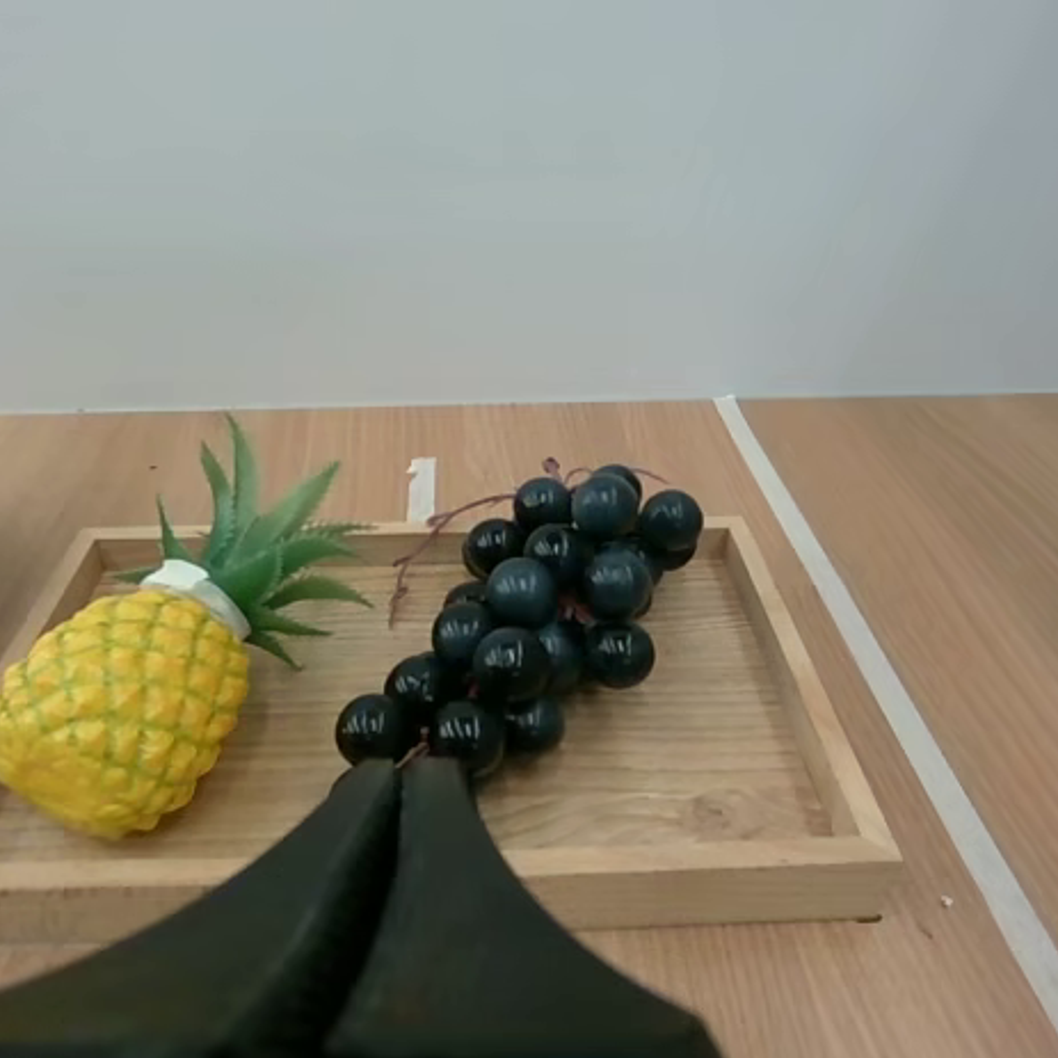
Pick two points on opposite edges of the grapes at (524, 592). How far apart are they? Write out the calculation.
Real size ≈ 2.2 cm
Opposite edges: (485, 592), (558, 592)
Apparent size = 558 - 485 = 73 px
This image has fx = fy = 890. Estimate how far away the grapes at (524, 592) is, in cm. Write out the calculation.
Distance = focal length · real size / apparent size = 890 · 2.2 / 73 = 26.8 cm
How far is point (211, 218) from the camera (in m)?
0.42
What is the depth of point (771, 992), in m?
0.22
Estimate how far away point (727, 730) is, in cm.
28.0
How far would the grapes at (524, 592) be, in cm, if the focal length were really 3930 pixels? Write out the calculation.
Distance = focal length · real size / apparent size = 3930 · 2.2 / 73 = 118.4 cm
